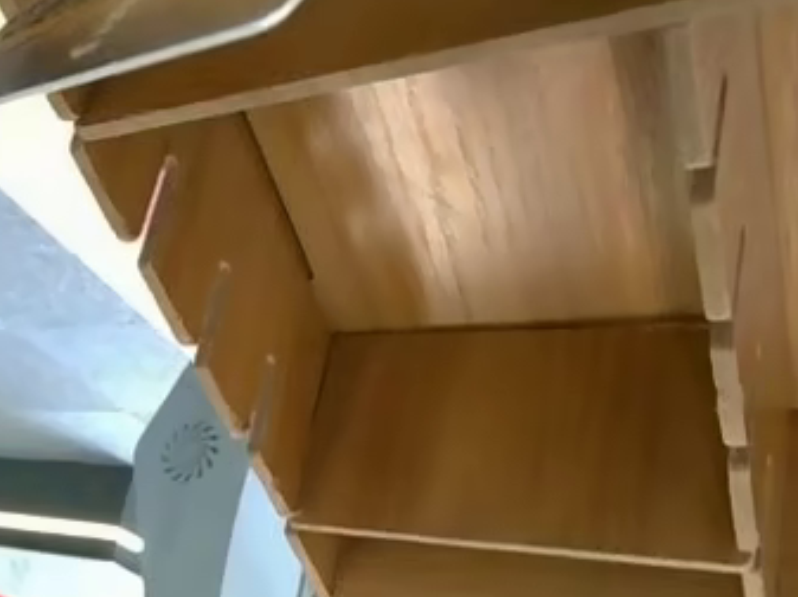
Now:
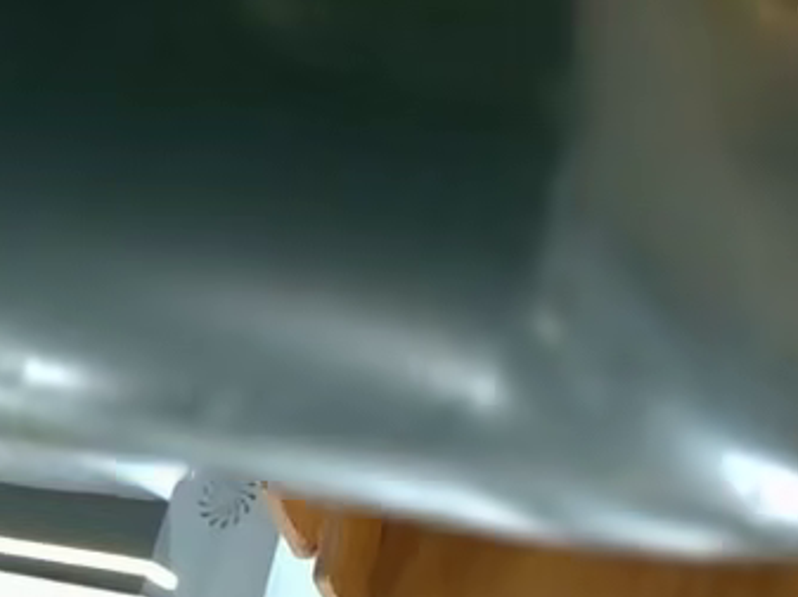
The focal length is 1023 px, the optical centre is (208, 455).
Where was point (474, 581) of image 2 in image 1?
[397, 454]
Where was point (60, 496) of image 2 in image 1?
[27, 465]
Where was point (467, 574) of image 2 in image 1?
[391, 449]
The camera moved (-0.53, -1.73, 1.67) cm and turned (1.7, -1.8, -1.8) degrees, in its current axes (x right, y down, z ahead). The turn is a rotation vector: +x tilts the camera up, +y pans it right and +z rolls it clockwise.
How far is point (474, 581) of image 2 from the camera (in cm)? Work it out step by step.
In image 1: (397, 454)
Lens distortion: small
With the camera's turn undone = (397, 454) rotated by (-1.7, 1.8, 1.8) degrees = (430, 491)
Disparity in y = 491 − 581 = -90 px
Pixels from centre = 491 − 455 = 36 px
Depth = (focal length × move down − pixels from centre × move ahead) / disparity = (1023 × (-1.73) − 36 × 1.67) / (-90) = (-1769.79 − 60.12) / (-90) = -1829.91 / (-90) = 20.3 cm
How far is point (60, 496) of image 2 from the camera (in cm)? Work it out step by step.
In image 1: (27, 465)
Lens distortion: small
With the camera's turn undone = (27, 465) rotated by (-1.7, 1.8, 1.8) degrees = (59, 490)
Disparity in y = 490 − 496 = -6 px, too small to triangulate
Depth ≈ 350.5 cm
